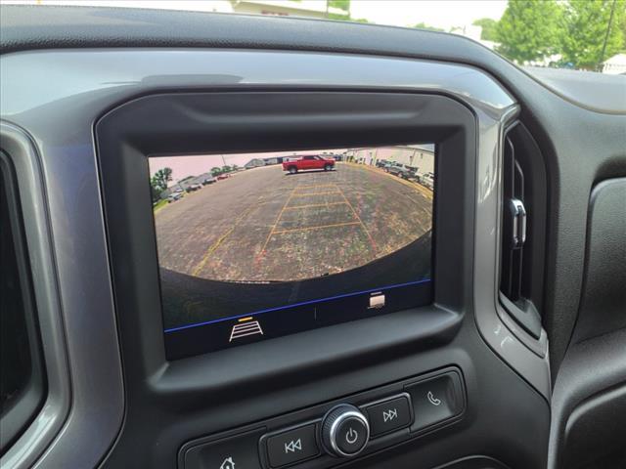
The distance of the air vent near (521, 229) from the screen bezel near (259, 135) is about 19 cm.
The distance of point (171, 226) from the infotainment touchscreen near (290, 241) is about 6 cm.
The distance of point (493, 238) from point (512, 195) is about 4 cm.
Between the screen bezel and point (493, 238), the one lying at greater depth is point (493, 238).
